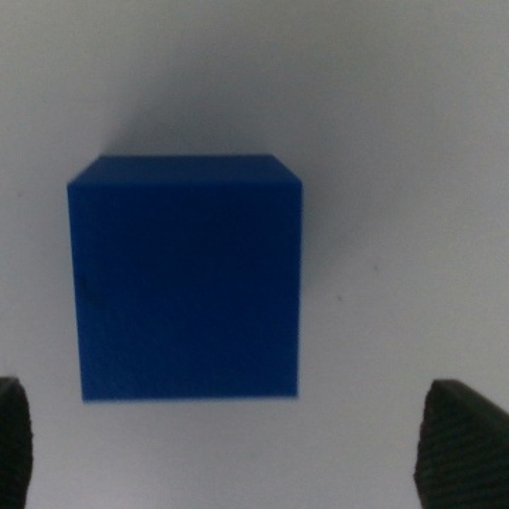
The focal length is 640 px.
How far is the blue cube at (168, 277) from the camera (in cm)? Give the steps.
Physical span: about 4.6 cm
Edges: (74, 279), (299, 275)
Span in pixels = sqrt((299 - 74)^2 + (279 - 275)^2) = 225 px
Depth = focal length * physical span / span in pixels = 640 * 4.6 / 225 = 13.1 cm
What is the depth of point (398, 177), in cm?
17.7
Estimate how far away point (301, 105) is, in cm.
17.2
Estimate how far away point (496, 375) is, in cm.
19.0
